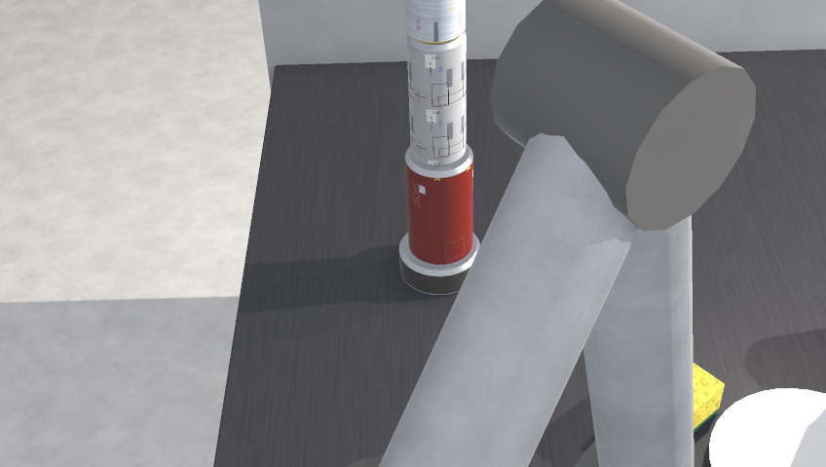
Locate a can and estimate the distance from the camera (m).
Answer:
(437, 100), 1.011 m

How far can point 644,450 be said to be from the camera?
712 mm

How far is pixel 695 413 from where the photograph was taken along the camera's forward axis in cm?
99.1

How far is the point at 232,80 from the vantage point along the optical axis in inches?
110.31

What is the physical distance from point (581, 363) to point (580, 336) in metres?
0.573

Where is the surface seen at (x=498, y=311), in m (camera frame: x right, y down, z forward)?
(0.039, 0.036, 0.511)

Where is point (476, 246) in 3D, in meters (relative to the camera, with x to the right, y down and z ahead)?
(0.066, 0.014, 1.160)

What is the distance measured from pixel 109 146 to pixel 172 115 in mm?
176

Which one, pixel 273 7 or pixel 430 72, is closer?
pixel 430 72

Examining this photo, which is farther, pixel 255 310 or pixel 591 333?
pixel 255 310

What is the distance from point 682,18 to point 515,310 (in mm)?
1042

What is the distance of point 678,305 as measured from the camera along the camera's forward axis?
61.4cm

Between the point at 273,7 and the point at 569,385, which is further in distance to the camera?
the point at 273,7

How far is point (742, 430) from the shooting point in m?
1.002

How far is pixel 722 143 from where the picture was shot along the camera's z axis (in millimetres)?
520

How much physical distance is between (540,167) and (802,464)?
59.1cm

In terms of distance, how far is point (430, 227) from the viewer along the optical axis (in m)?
1.103

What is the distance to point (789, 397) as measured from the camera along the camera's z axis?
1.026 metres
